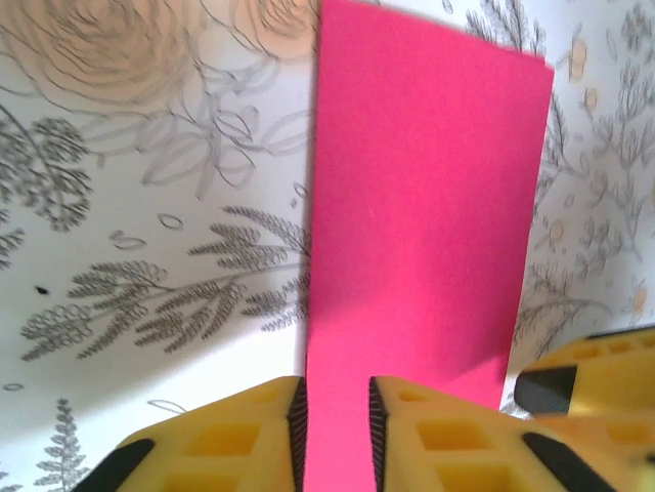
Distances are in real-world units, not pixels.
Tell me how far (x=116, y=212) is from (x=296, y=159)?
0.151 ft

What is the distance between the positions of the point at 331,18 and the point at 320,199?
47 mm

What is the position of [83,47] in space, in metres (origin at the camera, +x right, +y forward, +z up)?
(-0.051, 0.081, 0.041)

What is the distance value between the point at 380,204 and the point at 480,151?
0.04 meters

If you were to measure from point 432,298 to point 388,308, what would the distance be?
1.9cm

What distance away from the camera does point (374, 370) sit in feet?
0.44

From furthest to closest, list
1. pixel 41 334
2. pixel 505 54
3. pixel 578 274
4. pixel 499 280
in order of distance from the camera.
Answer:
1. pixel 578 274
2. pixel 499 280
3. pixel 505 54
4. pixel 41 334

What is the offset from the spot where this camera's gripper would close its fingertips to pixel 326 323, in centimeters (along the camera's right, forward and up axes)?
(-0.3, 2.9, 1.1)

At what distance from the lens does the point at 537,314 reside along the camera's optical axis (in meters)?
0.17

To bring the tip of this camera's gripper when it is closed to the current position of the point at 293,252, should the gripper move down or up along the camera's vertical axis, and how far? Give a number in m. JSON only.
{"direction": "up", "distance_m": 0.033}

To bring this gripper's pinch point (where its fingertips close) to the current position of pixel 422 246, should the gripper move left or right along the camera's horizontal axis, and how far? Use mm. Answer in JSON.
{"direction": "right", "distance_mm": 29}

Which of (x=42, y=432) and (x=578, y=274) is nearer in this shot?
(x=42, y=432)

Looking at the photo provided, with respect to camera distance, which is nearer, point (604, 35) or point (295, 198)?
point (295, 198)

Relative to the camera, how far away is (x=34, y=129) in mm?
80

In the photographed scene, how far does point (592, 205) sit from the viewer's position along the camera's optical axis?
177 millimetres

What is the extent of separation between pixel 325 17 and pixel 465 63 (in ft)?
0.17

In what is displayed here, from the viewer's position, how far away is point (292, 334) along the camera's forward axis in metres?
0.12

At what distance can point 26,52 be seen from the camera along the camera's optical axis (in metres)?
0.08

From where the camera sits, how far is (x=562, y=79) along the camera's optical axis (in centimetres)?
15.1

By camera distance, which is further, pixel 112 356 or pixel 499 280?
pixel 499 280

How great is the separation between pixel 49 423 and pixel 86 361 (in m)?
0.02

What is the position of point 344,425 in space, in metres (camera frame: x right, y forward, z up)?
(0.004, 0.134, -0.060)

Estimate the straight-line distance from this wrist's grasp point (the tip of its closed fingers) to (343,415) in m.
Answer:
0.04

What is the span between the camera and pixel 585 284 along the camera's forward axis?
7.40 inches

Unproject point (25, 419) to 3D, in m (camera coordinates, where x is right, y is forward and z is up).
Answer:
(-0.069, 0.090, -0.039)

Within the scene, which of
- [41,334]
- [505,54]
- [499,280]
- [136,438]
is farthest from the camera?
[499,280]

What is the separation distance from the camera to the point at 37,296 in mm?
86
